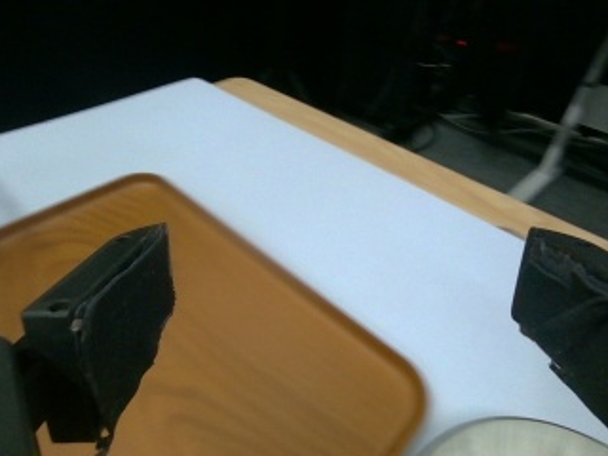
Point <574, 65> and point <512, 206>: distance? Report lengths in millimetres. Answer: About 1619 millimetres.
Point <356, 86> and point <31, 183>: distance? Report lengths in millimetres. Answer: About 1446 millimetres.
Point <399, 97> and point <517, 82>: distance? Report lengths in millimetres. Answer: About 635 millimetres.
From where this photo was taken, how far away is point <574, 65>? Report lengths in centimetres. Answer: About 170.5 centimetres.
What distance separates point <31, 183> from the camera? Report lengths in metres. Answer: About 0.455 metres.
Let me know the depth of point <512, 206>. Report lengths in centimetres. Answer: About 50.2 centimetres.
